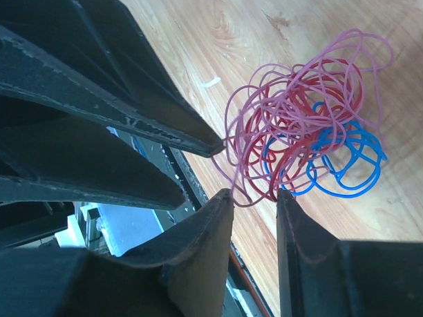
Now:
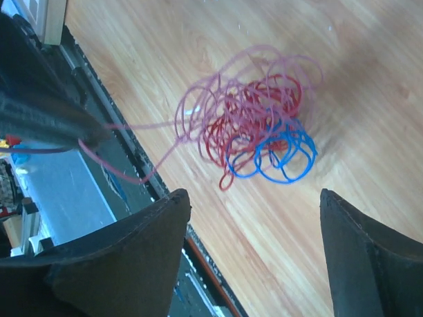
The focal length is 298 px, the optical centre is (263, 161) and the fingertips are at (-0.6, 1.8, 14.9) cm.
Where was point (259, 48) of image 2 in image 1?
[279, 8]
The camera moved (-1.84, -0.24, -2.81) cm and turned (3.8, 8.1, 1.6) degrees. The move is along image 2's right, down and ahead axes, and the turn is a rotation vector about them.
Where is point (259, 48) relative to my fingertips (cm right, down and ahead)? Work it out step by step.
In image 1: (279, 8)
Lens distortion: small
With the camera's turn undone = (279, 8) rotated by (-3.8, -8.1, -1.6) degrees = (233, 32)
Parallax in x = 233 - 259 = -26 px
Pixels from centre = 233 - 263 = -30 px
Depth = (focal length * move right - pixels from centre * move ahead) / parallax = (298 * (-1.84) - (-30) * (-2.81)) / (-26) = (-548.32 - 84.3) / (-26) = -632.62 / (-26) = 24.3 cm
Right of the camera = (x - centre x) * depth / focal length = (259 - 263) * 24.3 / 298 = -0.3 cm
Down from the camera = (y - centre y) * depth / focal length = (48 - 161) * 24.3 / 298 = -9.2 cm
Offset = (right, down, depth) - fingertips = (-0.3, -9.2, 24.3) - (-0.6, 1.8, 14.9) = (0.3, -11.0, 9.4) cm
If I closed now, would that point be between the fingertips? no
